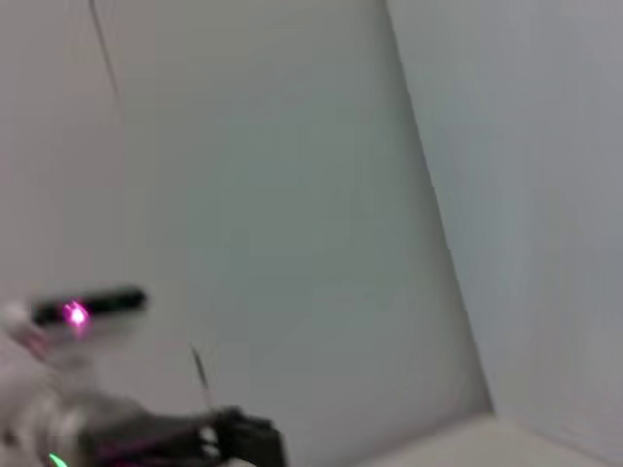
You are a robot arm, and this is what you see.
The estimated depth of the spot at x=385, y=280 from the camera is 31 in.
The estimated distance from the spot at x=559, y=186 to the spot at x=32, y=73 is 22 in.
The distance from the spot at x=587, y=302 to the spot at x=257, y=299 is 15 in.
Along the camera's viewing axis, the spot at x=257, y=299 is 29 in out.
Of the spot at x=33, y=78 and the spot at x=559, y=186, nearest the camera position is the spot at x=559, y=186.
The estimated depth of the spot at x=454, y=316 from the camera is 32 in.
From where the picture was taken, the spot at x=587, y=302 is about 23 in away.
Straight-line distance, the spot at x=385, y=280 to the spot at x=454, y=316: 5 in.
